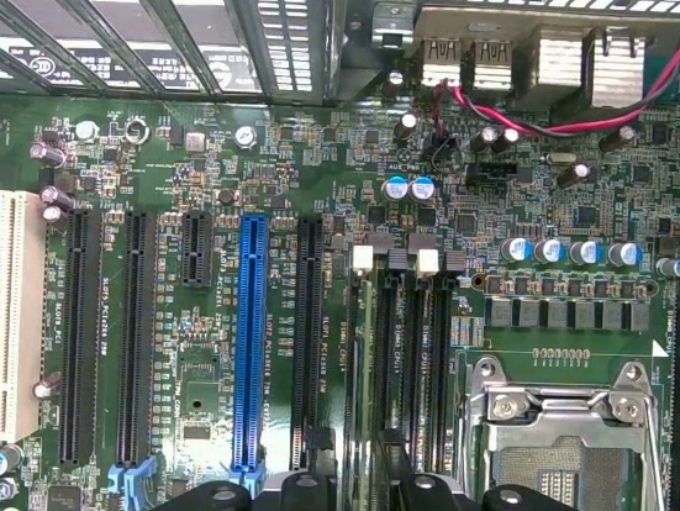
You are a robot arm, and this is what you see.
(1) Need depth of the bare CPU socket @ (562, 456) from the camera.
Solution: About 17.9 centimetres
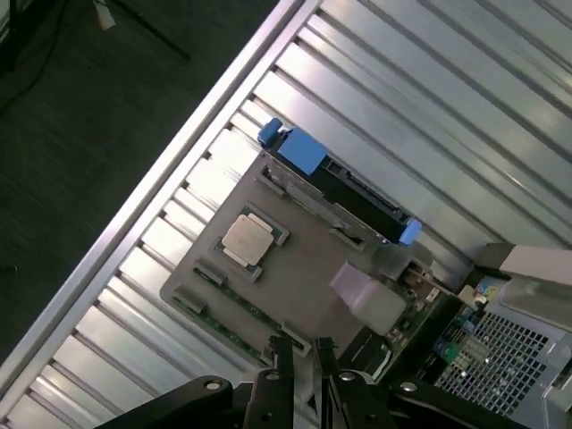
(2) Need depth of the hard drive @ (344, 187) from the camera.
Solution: About 22.5 centimetres
